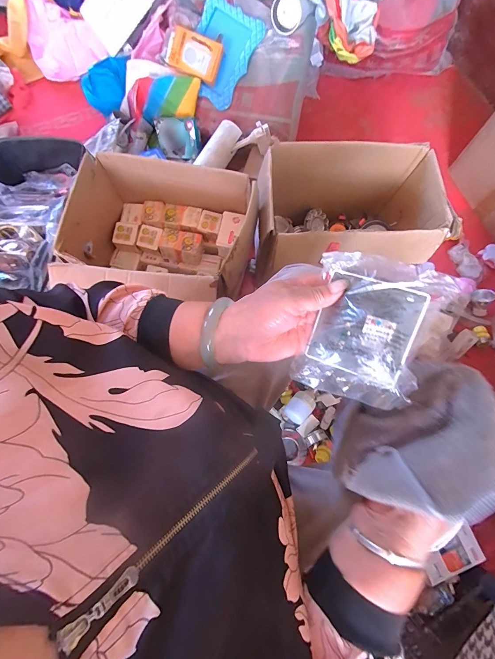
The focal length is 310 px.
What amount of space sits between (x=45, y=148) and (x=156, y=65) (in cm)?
37.6

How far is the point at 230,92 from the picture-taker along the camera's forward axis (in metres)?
0.87

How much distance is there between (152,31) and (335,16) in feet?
1.65

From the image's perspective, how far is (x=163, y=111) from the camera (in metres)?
0.90

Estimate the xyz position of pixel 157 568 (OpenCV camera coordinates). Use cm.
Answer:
(-5.1, 13.5, 17.5)

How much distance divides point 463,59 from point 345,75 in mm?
428

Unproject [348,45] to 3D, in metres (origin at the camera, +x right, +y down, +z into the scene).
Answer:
(0.267, -0.755, 0.821)

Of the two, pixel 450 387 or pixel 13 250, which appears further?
pixel 13 250

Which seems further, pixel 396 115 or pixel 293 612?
pixel 396 115

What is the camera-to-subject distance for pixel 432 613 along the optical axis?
653 mm

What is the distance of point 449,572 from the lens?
0.68 meters

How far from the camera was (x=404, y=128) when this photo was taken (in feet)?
3.67

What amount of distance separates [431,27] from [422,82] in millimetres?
246

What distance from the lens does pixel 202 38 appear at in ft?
2.70

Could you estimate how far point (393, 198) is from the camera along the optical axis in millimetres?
817

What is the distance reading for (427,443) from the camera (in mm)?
264

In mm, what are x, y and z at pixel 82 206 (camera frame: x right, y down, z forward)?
(-338, -252, 634)

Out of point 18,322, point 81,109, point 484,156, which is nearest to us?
point 18,322

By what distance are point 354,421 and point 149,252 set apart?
0.64 m

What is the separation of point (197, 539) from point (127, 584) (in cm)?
5.2

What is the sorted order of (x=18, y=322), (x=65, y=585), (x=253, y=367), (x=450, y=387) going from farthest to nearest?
1. (x=253, y=367)
2. (x=450, y=387)
3. (x=18, y=322)
4. (x=65, y=585)

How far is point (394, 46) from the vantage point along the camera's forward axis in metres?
0.93

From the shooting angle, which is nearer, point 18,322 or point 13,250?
point 18,322
